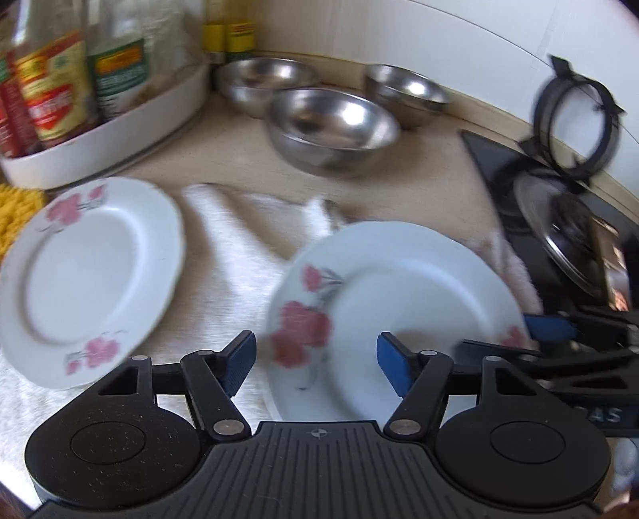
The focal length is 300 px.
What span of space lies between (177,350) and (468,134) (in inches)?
17.68

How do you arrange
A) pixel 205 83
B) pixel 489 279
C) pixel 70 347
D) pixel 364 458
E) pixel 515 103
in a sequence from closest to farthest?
pixel 364 458 < pixel 70 347 < pixel 489 279 < pixel 205 83 < pixel 515 103

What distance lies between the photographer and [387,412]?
15.2cm

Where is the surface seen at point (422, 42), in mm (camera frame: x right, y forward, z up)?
(151, 327, 336)

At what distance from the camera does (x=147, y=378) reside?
78 millimetres

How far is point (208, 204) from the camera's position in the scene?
210mm

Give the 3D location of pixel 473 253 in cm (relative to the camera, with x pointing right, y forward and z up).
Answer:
(11.8, 21.0, 1.4)

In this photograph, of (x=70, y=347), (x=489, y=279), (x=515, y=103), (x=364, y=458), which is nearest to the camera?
(x=364, y=458)

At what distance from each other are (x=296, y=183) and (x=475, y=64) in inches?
14.43

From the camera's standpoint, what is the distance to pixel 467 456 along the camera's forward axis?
0.05 m

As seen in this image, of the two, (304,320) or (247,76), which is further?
(247,76)

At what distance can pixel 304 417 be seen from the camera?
0.14 meters

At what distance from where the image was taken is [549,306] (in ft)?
0.73

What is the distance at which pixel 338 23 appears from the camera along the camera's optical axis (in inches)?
12.60

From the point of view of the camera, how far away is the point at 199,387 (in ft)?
0.26

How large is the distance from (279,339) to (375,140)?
191 millimetres

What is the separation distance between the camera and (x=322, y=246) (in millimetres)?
196

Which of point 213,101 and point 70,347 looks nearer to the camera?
point 70,347

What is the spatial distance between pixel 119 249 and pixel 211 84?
279 millimetres

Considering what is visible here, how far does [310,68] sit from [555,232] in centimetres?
35.0

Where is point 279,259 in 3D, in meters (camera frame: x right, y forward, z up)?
(-0.025, 0.189, 0.007)

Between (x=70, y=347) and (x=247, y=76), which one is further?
(x=247, y=76)

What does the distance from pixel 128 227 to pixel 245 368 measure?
0.501 feet
